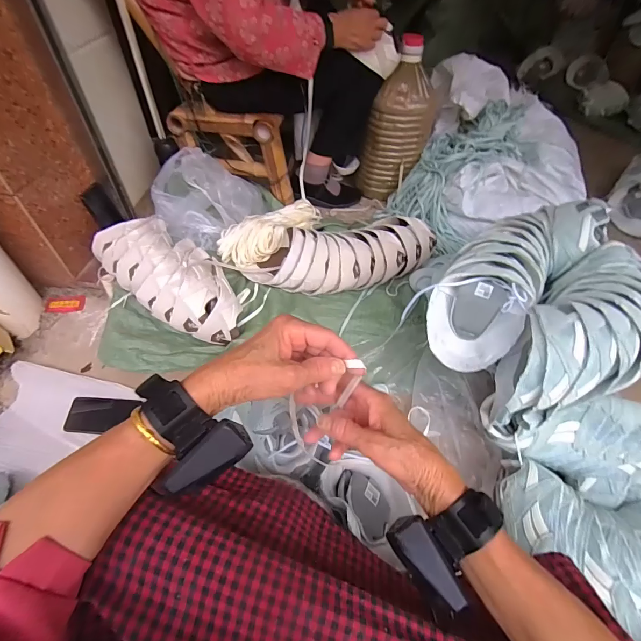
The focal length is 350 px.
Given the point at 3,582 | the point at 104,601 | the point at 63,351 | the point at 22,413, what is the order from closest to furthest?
the point at 3,582, the point at 104,601, the point at 22,413, the point at 63,351

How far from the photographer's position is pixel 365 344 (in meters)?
0.822

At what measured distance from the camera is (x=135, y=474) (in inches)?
10.62

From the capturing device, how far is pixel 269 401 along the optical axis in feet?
1.555

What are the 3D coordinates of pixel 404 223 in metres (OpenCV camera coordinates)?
(0.216, -0.250, 0.909)

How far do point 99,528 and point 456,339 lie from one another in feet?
1.902

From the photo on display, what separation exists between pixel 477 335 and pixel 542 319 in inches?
4.40

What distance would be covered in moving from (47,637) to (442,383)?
701 millimetres

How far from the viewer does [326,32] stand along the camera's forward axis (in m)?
0.749

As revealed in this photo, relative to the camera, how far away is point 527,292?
606 millimetres

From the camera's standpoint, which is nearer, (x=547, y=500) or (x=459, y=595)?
(x=459, y=595)

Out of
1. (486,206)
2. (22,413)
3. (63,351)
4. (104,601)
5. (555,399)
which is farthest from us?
(486,206)

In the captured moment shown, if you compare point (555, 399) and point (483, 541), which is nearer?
point (483, 541)

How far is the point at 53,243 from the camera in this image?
829mm

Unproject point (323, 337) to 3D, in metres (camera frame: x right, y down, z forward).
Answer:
(0.003, 0.016, 0.326)

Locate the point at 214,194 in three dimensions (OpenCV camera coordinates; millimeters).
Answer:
(-286, -340, 952)

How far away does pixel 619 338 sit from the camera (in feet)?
1.694

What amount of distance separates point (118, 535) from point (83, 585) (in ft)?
0.117

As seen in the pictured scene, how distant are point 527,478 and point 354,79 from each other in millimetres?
1113

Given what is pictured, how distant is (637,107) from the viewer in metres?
1.505

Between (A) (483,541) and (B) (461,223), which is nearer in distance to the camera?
(A) (483,541)

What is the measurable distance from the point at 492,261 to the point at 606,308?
0.184m

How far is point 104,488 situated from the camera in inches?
9.89
